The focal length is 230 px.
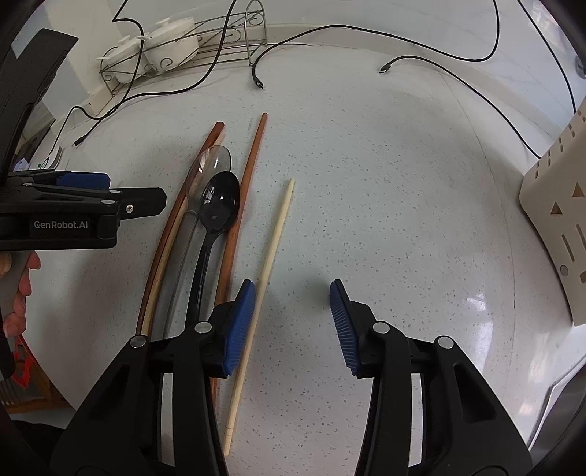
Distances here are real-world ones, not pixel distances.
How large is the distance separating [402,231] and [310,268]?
69mm

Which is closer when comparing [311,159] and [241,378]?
[241,378]

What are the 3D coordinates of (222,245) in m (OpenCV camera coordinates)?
(-0.045, 0.010, 0.145)

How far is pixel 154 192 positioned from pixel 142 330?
0.311 ft

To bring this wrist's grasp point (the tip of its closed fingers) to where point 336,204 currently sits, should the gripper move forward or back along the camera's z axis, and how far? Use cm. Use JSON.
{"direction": "forward", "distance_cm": 2.3}

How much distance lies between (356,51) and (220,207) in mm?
328

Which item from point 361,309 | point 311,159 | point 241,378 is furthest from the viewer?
point 311,159

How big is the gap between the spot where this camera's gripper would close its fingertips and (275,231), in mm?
42

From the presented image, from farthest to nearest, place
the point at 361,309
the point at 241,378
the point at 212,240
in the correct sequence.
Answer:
the point at 212,240, the point at 241,378, the point at 361,309

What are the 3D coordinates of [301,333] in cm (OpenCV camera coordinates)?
(0.6, 5.9, 12.1)

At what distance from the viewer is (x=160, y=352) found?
0.209 ft

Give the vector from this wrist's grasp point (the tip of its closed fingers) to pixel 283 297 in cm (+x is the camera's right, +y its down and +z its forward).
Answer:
(-0.6, 0.3, 0.1)

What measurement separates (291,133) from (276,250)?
10.7cm

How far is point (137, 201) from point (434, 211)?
0.665ft

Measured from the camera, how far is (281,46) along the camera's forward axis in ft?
0.900

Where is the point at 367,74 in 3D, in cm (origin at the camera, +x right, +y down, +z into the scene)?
(9.8, -20.2, 22.6)

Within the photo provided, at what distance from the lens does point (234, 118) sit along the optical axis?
19.8 cm

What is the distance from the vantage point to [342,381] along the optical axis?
10.7 centimetres

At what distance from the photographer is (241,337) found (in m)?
0.085

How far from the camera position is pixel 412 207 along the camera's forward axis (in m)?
0.149

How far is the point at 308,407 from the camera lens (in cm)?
10.2

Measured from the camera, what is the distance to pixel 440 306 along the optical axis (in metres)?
0.119

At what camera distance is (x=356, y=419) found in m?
0.096

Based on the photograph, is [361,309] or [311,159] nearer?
[361,309]

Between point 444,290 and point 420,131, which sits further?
point 420,131

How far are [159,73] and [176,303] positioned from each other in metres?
0.363

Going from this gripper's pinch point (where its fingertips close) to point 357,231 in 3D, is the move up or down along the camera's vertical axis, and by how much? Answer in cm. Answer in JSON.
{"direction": "up", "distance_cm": 3.6}
